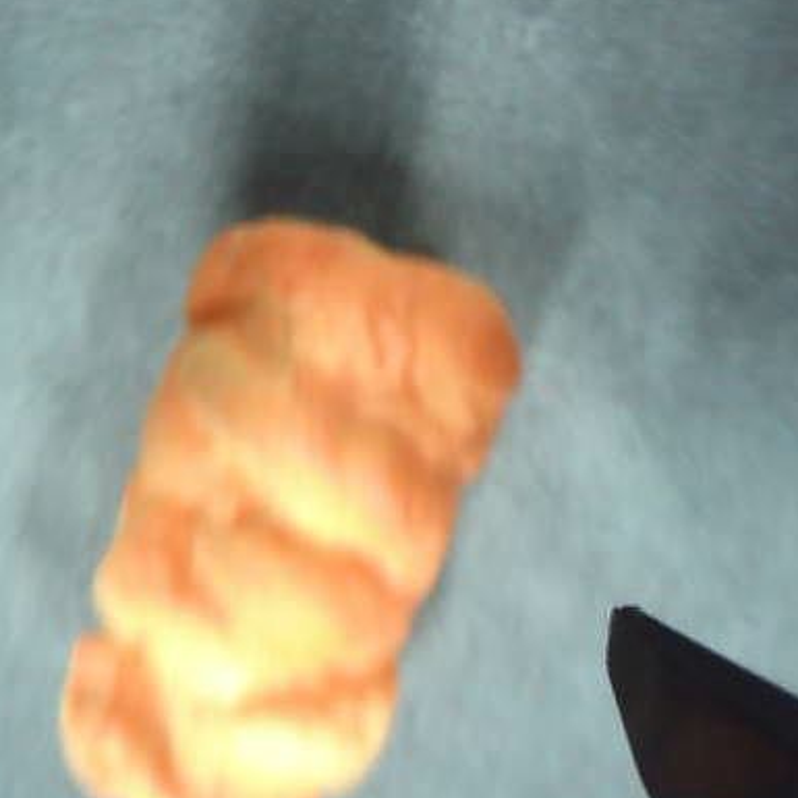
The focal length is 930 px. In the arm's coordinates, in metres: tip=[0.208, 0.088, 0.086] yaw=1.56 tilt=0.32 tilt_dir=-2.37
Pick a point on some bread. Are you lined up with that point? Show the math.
Bread: at (289, 606)
Spot straight below the gripper: (299, 590)
Gap right in the image ~ -0.002 m
Gap up in the image ~ -0.003 m
Image right, in the arm's axes = (cos(yaw), sin(yaw)) = (cos(1.56), sin(1.56)) = (0.011, 1.000)
Image up, in the arm's axes = (-sin(yaw), cos(yaw)) = (-1.000, 0.011)
Move = gap right * image right + gap up * image up = -0.002 * (0.011, 1.000) + (-0.003) * (-1.000, 0.011) = (0.003, -0.002) m
Target = tip + move = (0.208, 0.088) + (0.003, -0.002) = (0.211, 0.086) m
Distance to move = sqrt(0.003**2 + (-0.002)**2) = 0.004 m
Lined up (within 0.02 m)? 0.004 < 0.02, so yes
